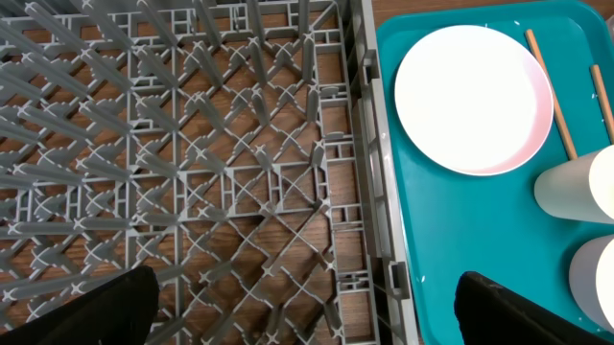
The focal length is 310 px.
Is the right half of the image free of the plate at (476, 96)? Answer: no
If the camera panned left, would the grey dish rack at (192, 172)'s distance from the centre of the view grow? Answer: no
